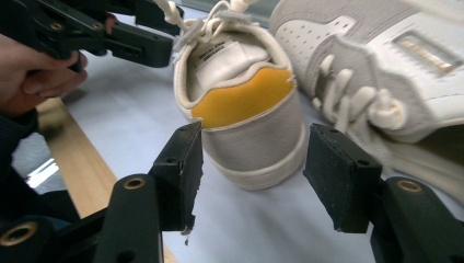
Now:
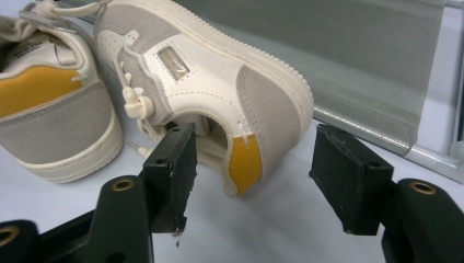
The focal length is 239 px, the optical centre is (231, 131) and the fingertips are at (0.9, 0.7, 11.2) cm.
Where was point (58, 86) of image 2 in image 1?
[279, 88]
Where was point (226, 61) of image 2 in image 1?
out of view
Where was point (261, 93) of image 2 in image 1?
out of view
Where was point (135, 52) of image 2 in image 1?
[354, 42]
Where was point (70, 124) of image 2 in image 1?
[281, 131]
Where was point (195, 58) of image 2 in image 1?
[461, 42]
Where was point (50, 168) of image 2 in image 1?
[252, 175]
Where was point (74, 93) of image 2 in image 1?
[289, 96]
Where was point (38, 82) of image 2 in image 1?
[265, 86]
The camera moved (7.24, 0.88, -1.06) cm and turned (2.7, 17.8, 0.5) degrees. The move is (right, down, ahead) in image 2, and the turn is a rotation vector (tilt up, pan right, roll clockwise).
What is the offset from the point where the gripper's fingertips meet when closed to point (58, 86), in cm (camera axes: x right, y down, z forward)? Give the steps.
Same point in image 1: (279, 88)
Lens distortion: small
With the camera's turn undone = (279, 88) rotated by (-2.7, -17.8, -0.5) degrees = (204, 100)
Disparity in x = 204 - 58 = 146 px
Pixels from centre = 204 - 231 = -27 px
Depth = (focal length * move right - pixels from centre * move ahead) / disparity = (239 * 7.24 - (-27) * (-1.06)) / 146 = (1730.36 - 28.62) / 146 = 1701.74 / 146 = 11.7 cm
Right of the camera = (x - centre x) * depth / focal length = (58 - 231) * 11.7 / 239 = -8.5 cm
Down from the camera = (y - centre y) * depth / focal length = (86 - 131) * 11.7 / 239 = -2.2 cm
Offset = (right, down, depth) - fingertips = (-8.5, -2.2, 11.7) - (0.9, 0.7, 11.2) = (-9.4, -2.9, 0.5) cm
Between the fingers? no
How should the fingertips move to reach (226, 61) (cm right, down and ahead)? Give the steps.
Same point in image 1: out of view, so can't triangulate
Depth by eye: about 12.2 cm
Right of the camera = (x - centre x) * depth / focal length = (226 - 231) * 12.2 / 239 = -0.3 cm
Down from the camera = (y - centre y) * depth / focal length = (61 - 131) * 12.2 / 239 = -3.6 cm
Offset = (right, down, depth) - fingertips = (-0.3, -3.6, 12.2) - (0.9, 0.7, 11.2) = (-1.2, -4.3, 1.0) cm
Between the fingers? no
